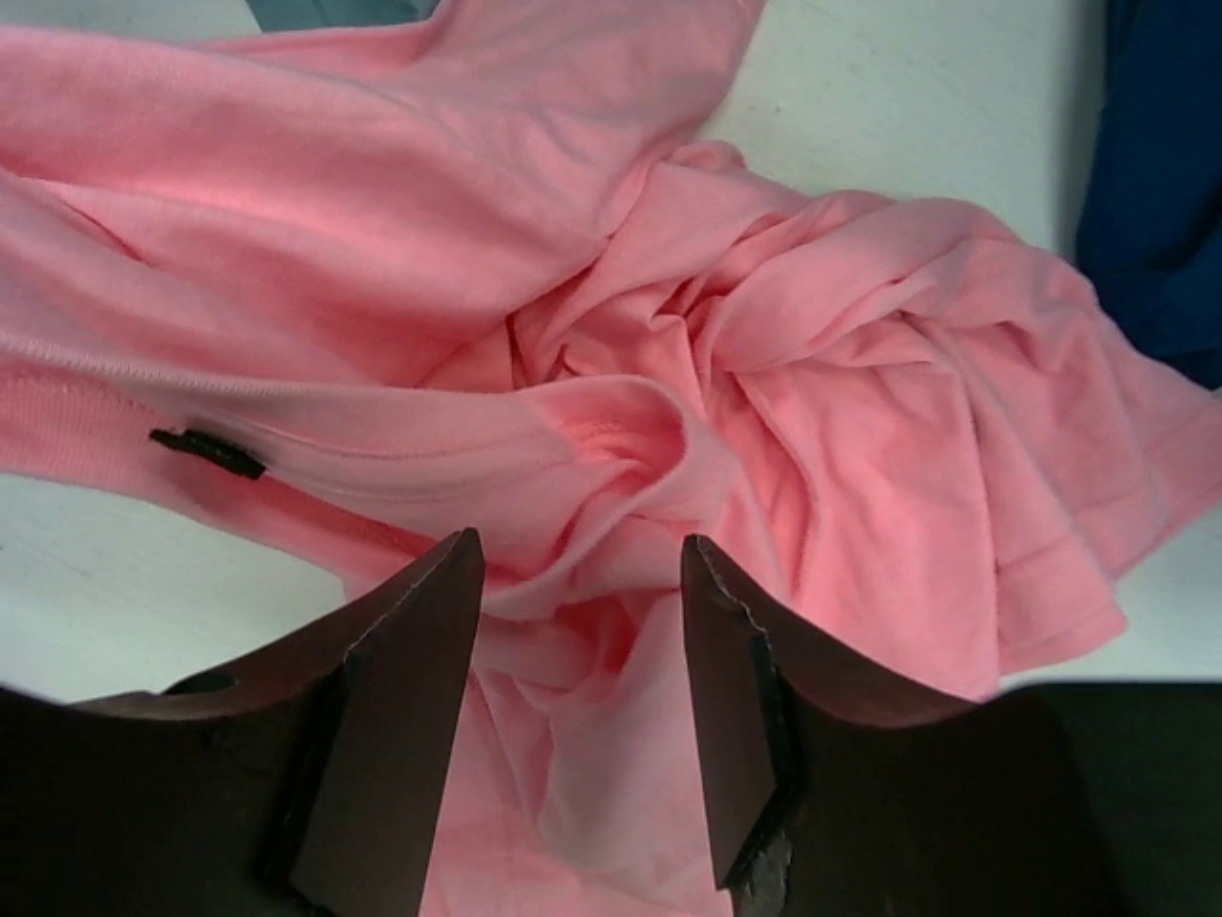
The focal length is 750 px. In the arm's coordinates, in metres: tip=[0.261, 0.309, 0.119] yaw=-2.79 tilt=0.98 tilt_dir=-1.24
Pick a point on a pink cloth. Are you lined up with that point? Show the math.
Pink cloth: at (430, 262)
Spot straight below the gripper: (581, 550)
Error right in the image ≈ -0.035 m
Error up in the image ≈ 0.066 m
Image right, in the arm's axes = (cos(yaw), sin(yaw)) = (cos(-2.79), sin(-2.79)) = (-0.939, -0.344)
Image up, in the arm's axes = (-sin(yaw), cos(yaw)) = (0.344, -0.939)
Move = error right × image right + error up × image up = -0.035 × (-0.939, -0.344) + 0.066 × (0.344, -0.939) = (0.056, -0.050) m
New position = tip + move = (0.261, 0.309) + (0.056, -0.050) = (0.317, 0.259) m
Length of the move = √(0.056² + (-0.050)²) = 0.075 m
Lined up (within 0.02 m)? 0.075 ≥ 0.02, so no
